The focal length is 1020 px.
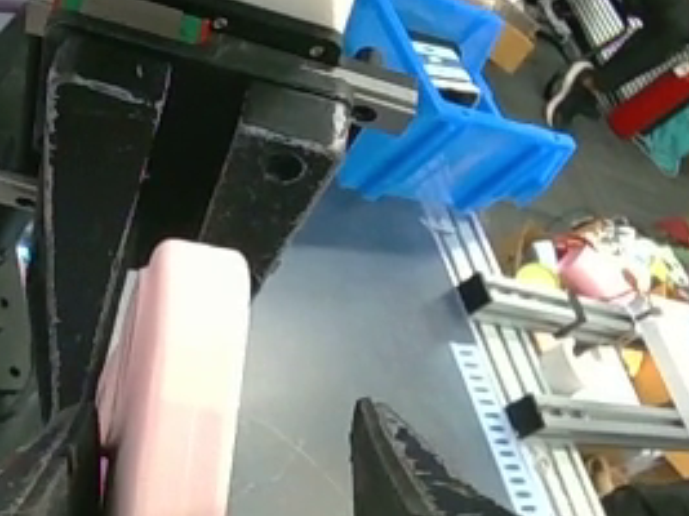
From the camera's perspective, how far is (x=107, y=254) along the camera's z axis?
0.206 metres

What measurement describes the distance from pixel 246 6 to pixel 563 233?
8.699 feet

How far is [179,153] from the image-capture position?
0.211m

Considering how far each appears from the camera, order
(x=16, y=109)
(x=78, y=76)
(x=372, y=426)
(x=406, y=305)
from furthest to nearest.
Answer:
(x=406, y=305) → (x=16, y=109) → (x=78, y=76) → (x=372, y=426)

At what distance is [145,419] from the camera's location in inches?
4.44

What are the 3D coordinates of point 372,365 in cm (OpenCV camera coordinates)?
(1.9, 7.6, 71.8)

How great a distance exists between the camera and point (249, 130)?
18.7cm

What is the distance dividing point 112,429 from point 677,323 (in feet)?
3.096

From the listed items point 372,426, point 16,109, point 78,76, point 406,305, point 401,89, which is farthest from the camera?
point 406,305

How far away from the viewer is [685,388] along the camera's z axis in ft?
3.198

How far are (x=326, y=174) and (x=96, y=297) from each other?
0.185 ft

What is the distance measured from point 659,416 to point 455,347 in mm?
250

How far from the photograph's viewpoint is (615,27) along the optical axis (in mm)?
4053

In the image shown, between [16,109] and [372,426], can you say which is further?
[16,109]

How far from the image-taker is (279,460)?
0.600m

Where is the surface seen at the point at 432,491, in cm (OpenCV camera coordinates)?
(0.9, 2.5, 10.8)

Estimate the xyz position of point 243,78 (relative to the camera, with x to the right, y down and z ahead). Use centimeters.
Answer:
(-1.9, -3.4, 19.1)

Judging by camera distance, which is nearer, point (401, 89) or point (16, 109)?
point (401, 89)

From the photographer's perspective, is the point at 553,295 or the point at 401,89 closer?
the point at 401,89

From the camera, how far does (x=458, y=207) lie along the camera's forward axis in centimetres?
93.3

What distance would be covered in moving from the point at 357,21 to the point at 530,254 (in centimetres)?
174.4

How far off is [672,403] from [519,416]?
0.876 ft

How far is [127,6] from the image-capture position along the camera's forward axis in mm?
189
